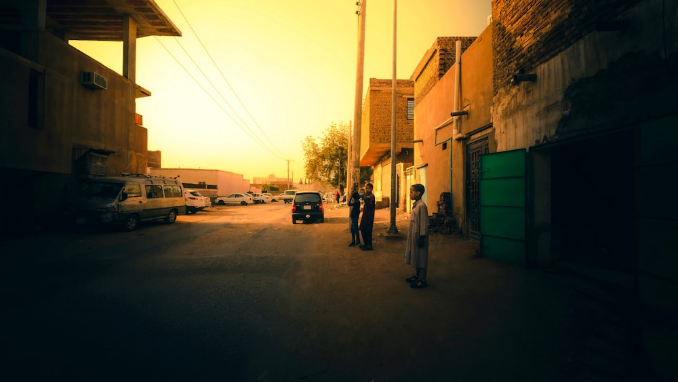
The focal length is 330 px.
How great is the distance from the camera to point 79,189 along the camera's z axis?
1362cm

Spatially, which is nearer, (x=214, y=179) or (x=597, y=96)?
(x=597, y=96)

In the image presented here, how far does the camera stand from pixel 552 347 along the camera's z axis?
10.8ft

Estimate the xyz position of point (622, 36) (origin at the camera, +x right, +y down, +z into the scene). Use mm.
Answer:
(3712, -2022, 4266)

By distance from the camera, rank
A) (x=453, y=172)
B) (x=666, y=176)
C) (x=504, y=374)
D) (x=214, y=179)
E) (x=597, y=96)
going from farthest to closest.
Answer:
(x=214, y=179) → (x=453, y=172) → (x=597, y=96) → (x=666, y=176) → (x=504, y=374)

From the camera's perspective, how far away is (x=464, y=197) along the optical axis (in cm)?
1008

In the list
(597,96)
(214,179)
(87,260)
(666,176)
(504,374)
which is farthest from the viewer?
(214,179)

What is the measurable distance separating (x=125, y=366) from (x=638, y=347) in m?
4.78

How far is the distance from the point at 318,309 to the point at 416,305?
4.44ft

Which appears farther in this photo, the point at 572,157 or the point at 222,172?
the point at 222,172

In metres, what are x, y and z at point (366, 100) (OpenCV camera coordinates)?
(2.22, -7.35, 26.39)

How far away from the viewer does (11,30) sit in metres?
12.0

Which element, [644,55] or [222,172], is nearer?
[644,55]

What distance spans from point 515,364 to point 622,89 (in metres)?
3.79

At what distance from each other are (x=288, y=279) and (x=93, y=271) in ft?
12.5

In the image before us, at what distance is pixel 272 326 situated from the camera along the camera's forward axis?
3771 millimetres

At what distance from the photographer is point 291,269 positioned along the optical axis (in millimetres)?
6742

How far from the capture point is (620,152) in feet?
21.2

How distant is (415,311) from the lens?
14.2 ft

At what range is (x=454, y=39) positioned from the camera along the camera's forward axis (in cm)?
1188

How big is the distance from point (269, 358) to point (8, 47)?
18.6 meters

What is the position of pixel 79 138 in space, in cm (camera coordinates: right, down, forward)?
(-1107, -226, 1391)

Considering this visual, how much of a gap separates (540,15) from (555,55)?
110 cm
